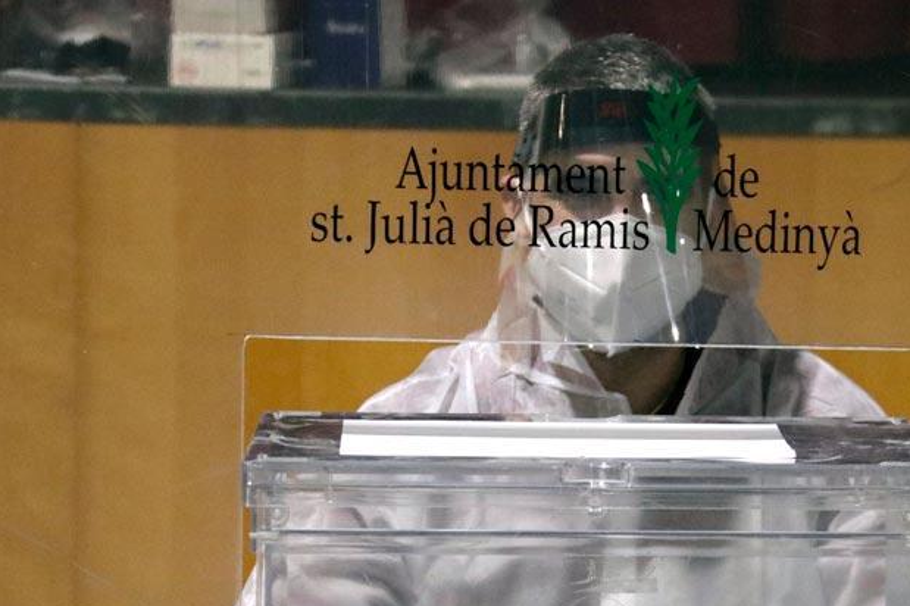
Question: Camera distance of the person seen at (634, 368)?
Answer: about 2.79 meters

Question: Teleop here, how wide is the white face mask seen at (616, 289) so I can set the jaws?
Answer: about 0.14 meters

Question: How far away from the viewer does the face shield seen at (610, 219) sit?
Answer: about 2.72 meters

